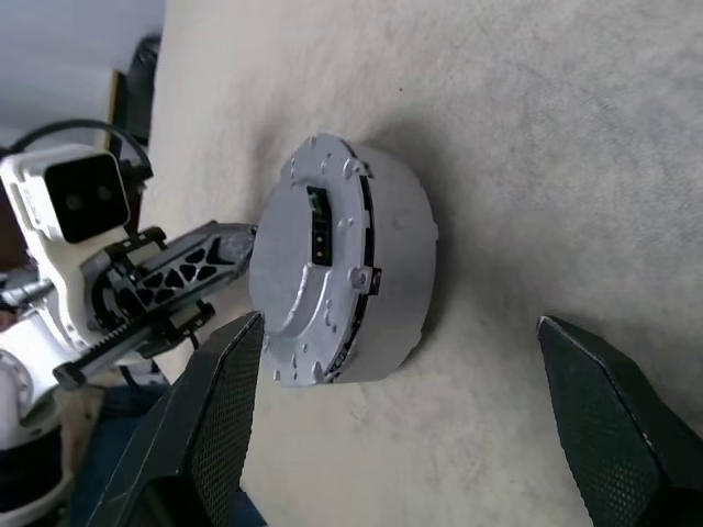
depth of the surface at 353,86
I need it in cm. 19 cm
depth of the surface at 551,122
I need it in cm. 11 cm
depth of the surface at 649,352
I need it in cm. 9 cm
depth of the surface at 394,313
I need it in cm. 11 cm
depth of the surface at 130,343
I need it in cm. 20 cm
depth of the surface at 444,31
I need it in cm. 14 cm
